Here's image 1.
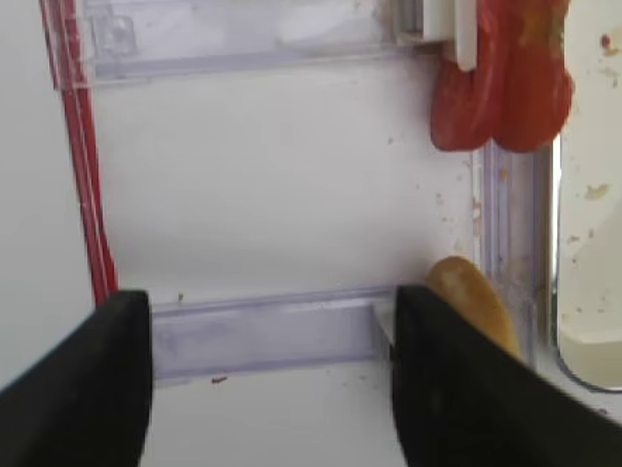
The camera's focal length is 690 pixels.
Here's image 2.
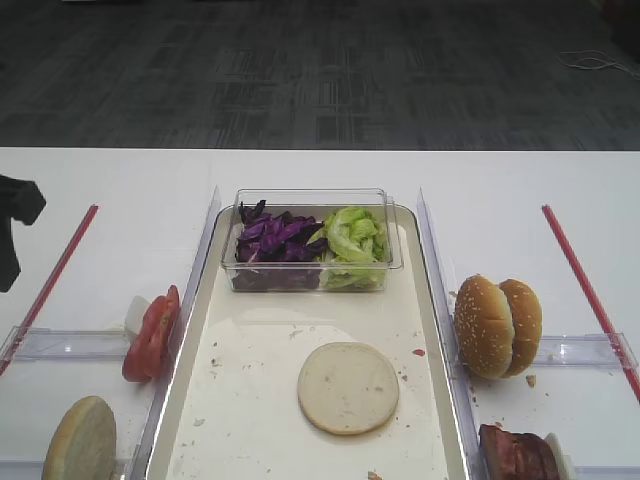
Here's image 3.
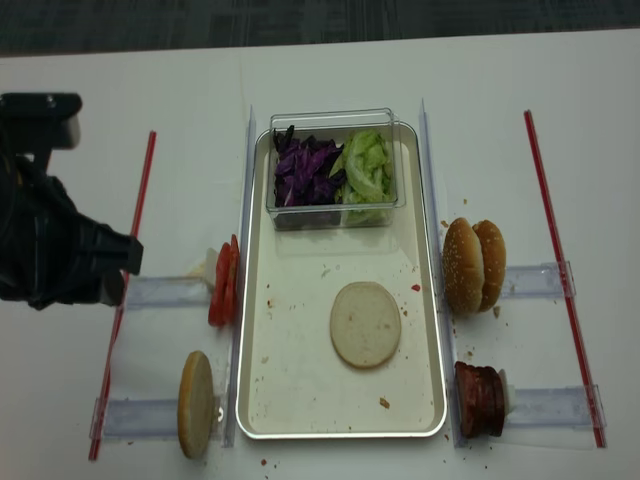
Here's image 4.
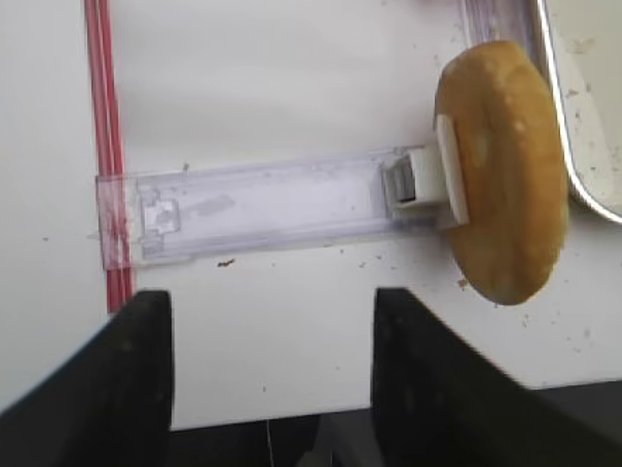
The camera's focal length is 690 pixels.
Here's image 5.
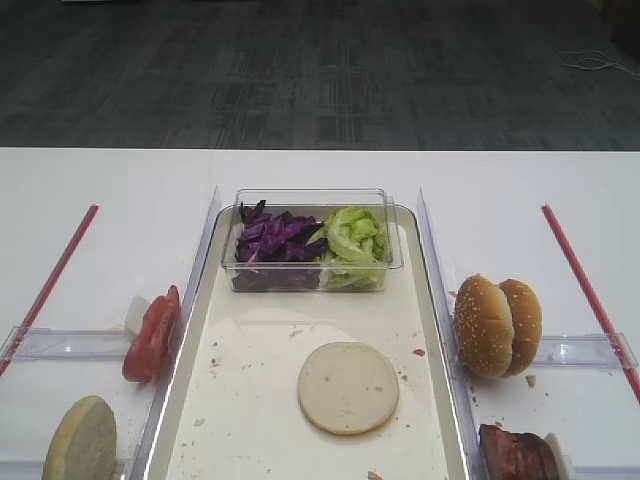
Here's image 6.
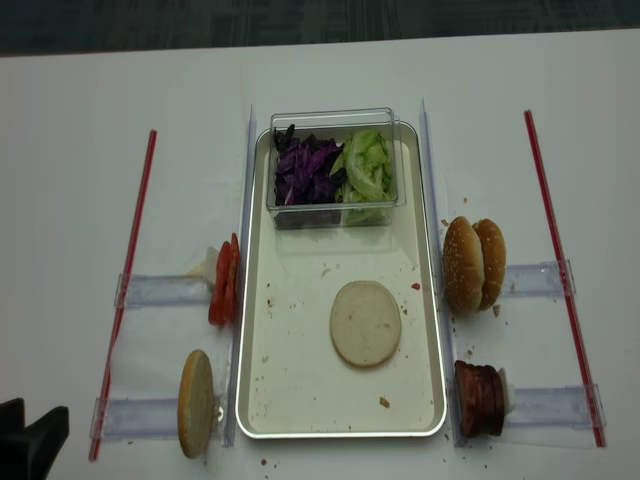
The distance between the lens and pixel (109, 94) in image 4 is 28.9 centimetres.
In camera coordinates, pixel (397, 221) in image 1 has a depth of 29.6 centimetres.
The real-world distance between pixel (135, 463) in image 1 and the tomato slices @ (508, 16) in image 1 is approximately 18.4 centimetres.
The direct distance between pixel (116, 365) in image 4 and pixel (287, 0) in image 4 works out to 24.0 centimetres.
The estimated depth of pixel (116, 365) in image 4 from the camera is 8.9 centimetres.
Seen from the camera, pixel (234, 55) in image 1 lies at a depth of 26.8 centimetres.
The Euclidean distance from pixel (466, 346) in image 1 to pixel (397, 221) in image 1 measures 20.2 centimetres.
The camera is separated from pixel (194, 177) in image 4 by 29.0 centimetres.
